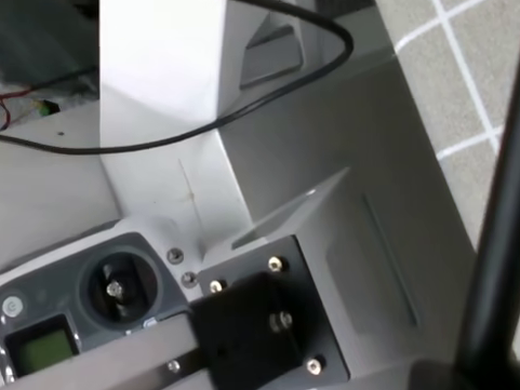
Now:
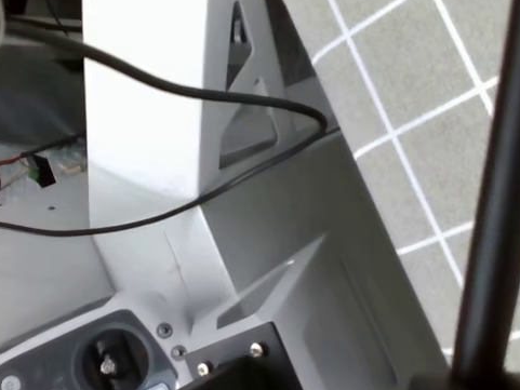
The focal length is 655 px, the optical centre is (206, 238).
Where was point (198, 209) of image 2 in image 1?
[215, 132]
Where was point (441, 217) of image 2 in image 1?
[493, 111]
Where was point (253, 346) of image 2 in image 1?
[272, 260]
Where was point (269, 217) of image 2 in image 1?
[290, 146]
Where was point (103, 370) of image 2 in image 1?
[109, 291]
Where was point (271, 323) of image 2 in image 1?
[293, 236]
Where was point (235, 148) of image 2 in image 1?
[257, 76]
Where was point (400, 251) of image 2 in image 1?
[441, 153]
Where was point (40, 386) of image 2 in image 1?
[43, 308]
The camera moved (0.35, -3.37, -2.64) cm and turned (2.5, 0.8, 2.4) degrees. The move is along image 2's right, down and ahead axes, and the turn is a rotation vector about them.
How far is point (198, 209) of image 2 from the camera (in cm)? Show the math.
In image 1: (215, 132)
Lens distortion: small
Without the rotation = (215, 132) rotated by (-2.5, -0.8, -2.4) degrees = (202, 161)
Parallax in y = 161 − 209 = -48 px
Pixels from centre = 161 − 238 = -77 px
Depth = (focal length × move down − pixels from centre × move ahead) ÷ parallax = (655 × (-3.37) − (-77) × (-2.64)) ÷ (-48) = (-2207.35 − 203.28) ÷ (-48) = -2410.63 ÷ (-48) = 50.2 cm
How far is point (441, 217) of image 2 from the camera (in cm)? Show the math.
In image 1: (493, 111)
Lens distortion: small
Without the rotation = (493, 111) rotated by (-2.5, -0.8, -2.4) degrees = (475, 130)
Parallax in y = 130 − 217 = -87 px
Pixels from centre = 130 − 238 = -108 px
Depth = (focal length × move down − pixels from centre × move ahead) ÷ parallax = (655 × (-3.37) − (-108) × (-2.64)) ÷ (-87) = (-2207.35 − 285.12) ÷ (-87) = -2492.47 ÷ (-87) = 28.6 cm
